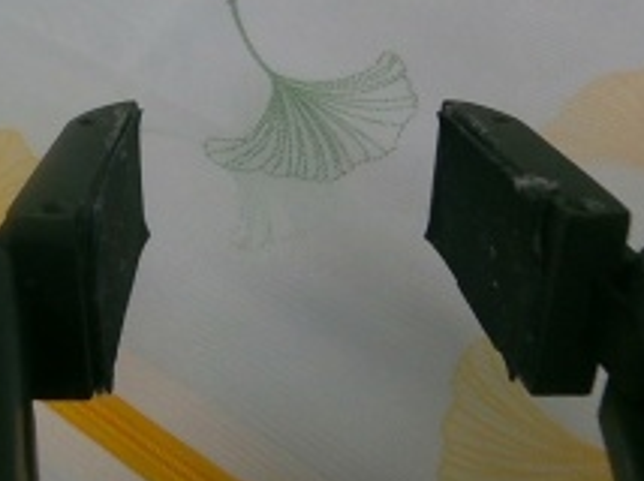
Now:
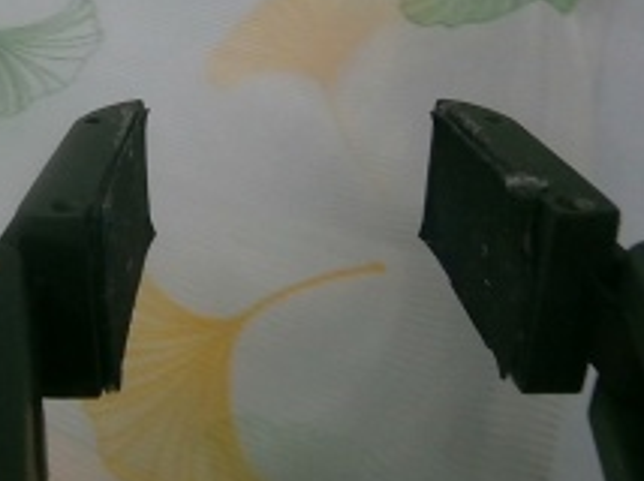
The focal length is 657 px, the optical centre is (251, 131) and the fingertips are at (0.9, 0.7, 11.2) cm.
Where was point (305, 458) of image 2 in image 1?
out of view
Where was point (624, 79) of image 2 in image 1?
out of view
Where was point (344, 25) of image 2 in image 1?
out of view
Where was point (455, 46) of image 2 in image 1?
out of view
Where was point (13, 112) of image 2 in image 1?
[334, 177]
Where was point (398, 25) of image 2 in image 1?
out of view
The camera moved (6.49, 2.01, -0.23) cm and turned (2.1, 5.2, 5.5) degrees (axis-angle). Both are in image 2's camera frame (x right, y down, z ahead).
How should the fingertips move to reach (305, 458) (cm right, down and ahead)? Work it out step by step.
Match in image 1: out of view, so can't triangulate
Estimated depth ≈ 12.0 cm
Right of the camera = (x − centre x) × depth / focal length = (305 − 251) × 12.0 / 657 = 1.0 cm
Down from the camera = (y − centre y) × depth / focal length = (458 − 131) × 12.0 / 657 = 6.0 cm
Offset = (right, down, depth) − fingertips = (1.0, 6.0, 12.0) − (0.9, 0.7, 11.2) = (0.1, 5.3, 0.8) cm
Is that point where the fingertips would close? no
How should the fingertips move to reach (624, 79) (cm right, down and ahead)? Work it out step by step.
Match in image 1: out of view, so can't triangulate
Estimated depth ≈ 14.4 cm
Right of the camera = (x − centre x) × depth / focal length = (624 − 251) × 14.4 / 657 = 8.2 cm
Down from the camera = (y − centre y) × depth / focal length = (79 − 131) × 14.4 / 657 = -1.1 cm
Offset = (right, down, depth) − fingertips = (8.2, -1.1, 14.4) − (0.9, 0.7, 11.2) = (7.3, -1.8, 3.2) cm
Is that point where the fingertips would close? no
